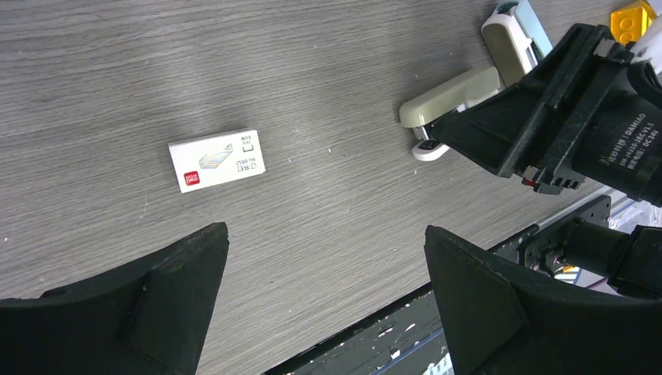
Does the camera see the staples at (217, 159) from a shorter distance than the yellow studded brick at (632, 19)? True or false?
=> True.
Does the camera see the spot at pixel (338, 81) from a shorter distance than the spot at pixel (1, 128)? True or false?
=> False.
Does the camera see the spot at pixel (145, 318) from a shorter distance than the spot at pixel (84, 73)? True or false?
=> True.
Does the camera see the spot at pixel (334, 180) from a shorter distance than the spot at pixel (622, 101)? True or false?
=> False.
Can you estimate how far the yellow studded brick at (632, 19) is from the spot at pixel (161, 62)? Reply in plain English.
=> About 51.3 cm, straight-line.
